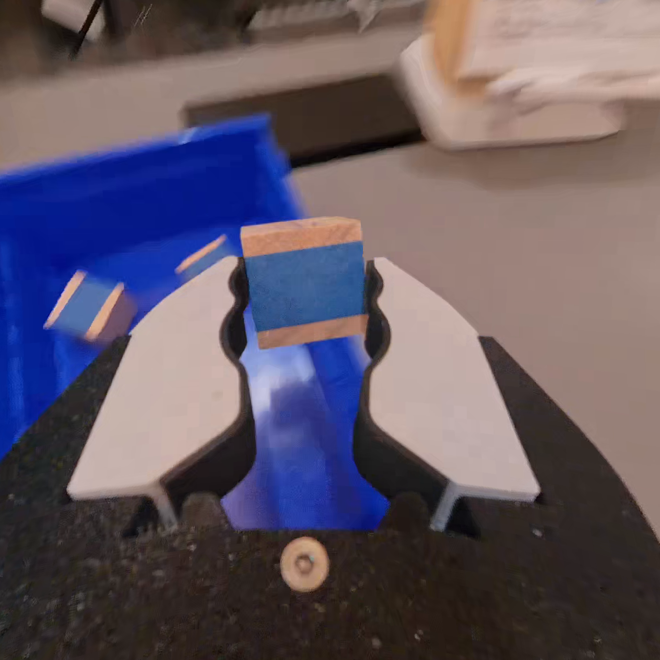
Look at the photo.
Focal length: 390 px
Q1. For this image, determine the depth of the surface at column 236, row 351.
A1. Approximately 104 millimeters

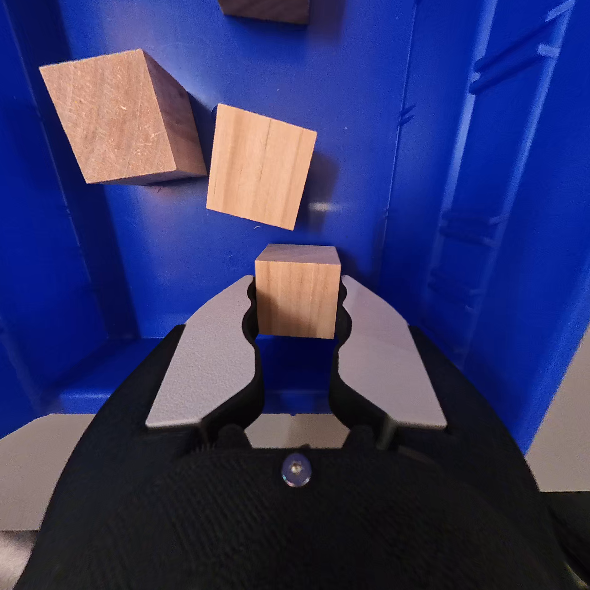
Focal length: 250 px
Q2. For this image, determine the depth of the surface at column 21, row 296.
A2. Approximately 123 millimeters

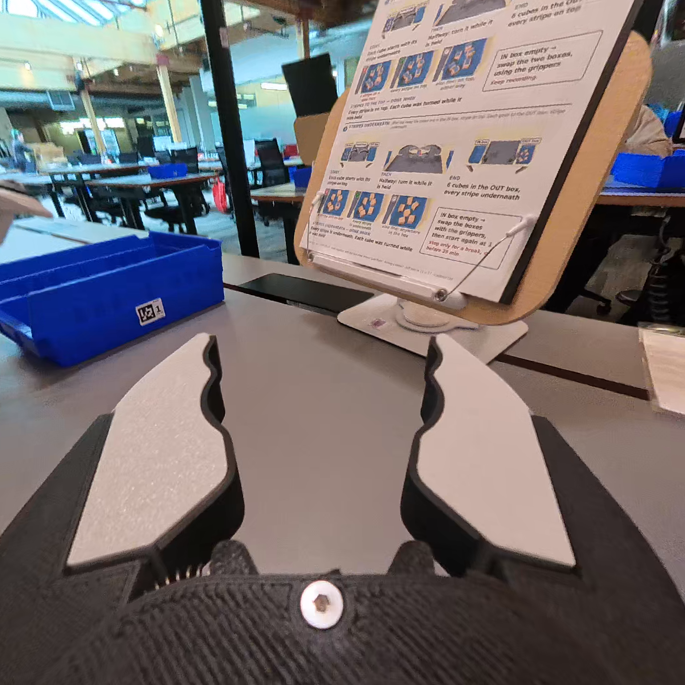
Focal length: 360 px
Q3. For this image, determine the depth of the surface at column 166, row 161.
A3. Approximately 4611 millimeters

